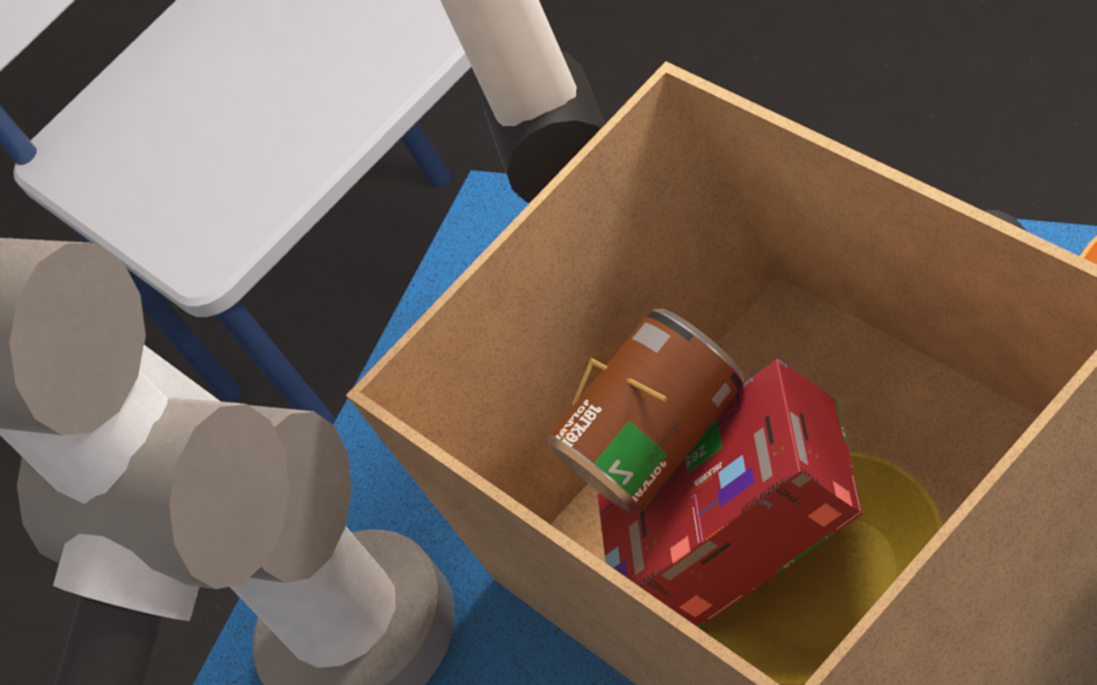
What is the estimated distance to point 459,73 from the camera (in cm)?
252.6

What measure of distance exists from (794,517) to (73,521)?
0.42 metres

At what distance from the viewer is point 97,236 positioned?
8.460 feet

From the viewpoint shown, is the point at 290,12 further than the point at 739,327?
Yes

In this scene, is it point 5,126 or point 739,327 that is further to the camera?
point 5,126

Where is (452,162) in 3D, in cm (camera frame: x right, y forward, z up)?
(-12.2, 312.8, 22.9)

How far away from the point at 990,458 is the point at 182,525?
0.52 meters

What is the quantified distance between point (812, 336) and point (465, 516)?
293mm

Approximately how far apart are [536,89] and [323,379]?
4.647 feet

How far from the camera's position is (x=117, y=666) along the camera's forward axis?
55.75 inches

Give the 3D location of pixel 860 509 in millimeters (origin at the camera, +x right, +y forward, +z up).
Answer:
(187, 1482, -101)

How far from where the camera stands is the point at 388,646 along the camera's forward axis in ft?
5.37

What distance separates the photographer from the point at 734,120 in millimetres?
1560

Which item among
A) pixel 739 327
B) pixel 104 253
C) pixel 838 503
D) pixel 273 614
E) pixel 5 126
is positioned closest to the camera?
pixel 104 253

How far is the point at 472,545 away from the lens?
1627 mm

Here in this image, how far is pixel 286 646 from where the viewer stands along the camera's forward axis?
1.67 metres

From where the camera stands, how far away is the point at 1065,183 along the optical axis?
2.69 m

